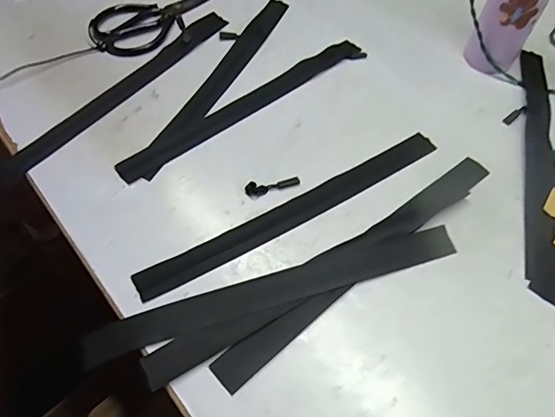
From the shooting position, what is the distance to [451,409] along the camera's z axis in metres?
0.351

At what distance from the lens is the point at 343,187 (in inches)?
18.24

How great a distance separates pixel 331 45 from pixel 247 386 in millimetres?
441

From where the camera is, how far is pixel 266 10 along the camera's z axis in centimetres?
62.4

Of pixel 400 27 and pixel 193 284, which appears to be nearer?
pixel 193 284

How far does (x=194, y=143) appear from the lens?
1.614 ft

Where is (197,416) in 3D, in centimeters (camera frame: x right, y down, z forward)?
(-6.3, 16.4, 34.2)

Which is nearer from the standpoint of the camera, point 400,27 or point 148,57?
point 148,57

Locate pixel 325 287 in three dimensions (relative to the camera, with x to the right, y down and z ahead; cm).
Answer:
(4.5, 7.3, 40.0)

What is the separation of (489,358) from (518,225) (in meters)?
0.145

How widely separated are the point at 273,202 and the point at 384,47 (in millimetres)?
304

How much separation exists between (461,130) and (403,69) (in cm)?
12.5

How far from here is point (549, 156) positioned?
1.605ft

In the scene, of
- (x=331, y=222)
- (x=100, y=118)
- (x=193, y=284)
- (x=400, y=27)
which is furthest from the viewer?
(x=400, y=27)

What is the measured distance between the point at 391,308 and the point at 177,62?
403 millimetres

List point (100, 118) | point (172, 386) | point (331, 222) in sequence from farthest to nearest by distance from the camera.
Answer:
1. point (100, 118)
2. point (331, 222)
3. point (172, 386)

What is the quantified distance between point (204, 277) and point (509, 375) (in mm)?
277

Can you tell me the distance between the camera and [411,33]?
0.619m

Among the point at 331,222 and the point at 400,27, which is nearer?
the point at 331,222

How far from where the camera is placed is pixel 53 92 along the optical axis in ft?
1.813

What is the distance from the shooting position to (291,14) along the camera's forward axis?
628 millimetres

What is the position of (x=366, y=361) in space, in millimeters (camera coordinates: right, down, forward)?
(76, 130, 368)

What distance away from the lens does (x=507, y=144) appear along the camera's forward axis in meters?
0.501
